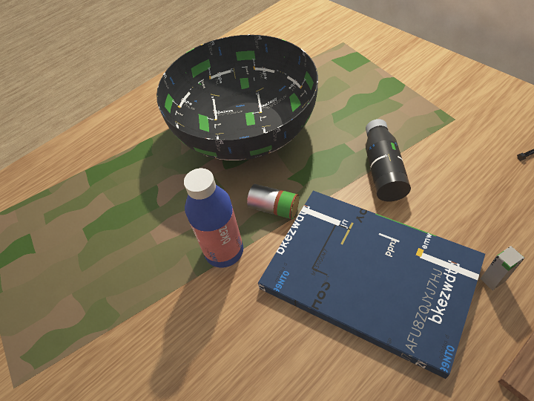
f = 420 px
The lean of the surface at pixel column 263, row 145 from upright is 11°.
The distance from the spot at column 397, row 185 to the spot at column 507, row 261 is 15.0 cm.
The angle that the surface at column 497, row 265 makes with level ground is 90°.
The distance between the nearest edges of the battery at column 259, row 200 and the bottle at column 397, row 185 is 9.9 cm.
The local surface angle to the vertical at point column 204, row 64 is 16°.
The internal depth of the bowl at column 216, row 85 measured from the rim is 8.7 cm.
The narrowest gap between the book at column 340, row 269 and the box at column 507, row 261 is 0.4 cm.
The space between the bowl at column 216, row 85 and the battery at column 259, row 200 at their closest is 3.5 cm.
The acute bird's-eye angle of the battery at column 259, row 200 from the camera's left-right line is 21°.
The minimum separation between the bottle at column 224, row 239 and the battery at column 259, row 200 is 3.8 cm.
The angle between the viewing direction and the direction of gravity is 37°.
